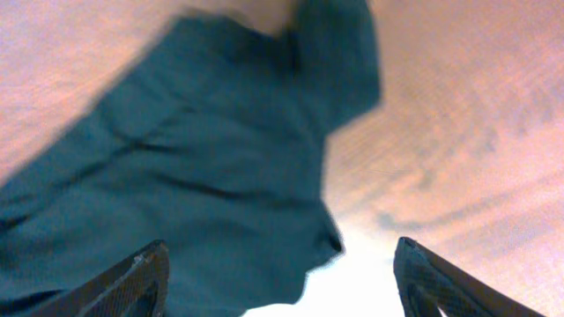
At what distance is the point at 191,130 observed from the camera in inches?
11.52

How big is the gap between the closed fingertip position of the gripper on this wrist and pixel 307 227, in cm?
19.9

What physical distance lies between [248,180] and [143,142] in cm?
11.6

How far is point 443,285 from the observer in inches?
2.64

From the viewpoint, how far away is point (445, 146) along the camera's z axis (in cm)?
28.5

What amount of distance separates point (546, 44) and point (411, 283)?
13.24 inches

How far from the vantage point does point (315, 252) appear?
28.7 cm

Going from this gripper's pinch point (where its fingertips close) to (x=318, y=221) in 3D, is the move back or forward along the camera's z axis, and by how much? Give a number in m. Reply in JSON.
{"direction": "forward", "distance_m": 0.193}

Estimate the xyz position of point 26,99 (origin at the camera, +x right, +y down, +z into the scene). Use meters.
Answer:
(-0.266, -0.060, 0.299)

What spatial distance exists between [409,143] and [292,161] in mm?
119

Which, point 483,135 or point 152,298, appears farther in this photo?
point 483,135

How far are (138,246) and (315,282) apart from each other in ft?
0.607

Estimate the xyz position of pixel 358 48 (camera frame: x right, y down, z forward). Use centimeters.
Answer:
(7.9, -10.9, 28.7)

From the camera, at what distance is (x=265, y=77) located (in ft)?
0.953

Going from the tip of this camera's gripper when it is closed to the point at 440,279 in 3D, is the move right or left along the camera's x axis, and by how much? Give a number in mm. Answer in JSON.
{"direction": "right", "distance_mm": 39}

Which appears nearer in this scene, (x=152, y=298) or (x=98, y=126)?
(x=152, y=298)

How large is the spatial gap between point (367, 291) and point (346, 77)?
0.217m

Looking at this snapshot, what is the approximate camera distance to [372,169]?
0.943ft

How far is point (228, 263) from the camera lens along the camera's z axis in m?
0.289

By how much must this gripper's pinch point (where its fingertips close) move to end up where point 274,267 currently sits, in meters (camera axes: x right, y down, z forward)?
(-0.005, 0.076, 0.193)

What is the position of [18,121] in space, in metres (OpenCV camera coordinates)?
(-0.276, -0.037, 0.299)

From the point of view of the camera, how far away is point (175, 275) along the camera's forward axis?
28.8cm

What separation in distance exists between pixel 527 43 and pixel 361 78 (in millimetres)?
168

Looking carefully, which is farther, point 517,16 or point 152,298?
point 517,16

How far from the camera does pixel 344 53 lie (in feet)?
0.942
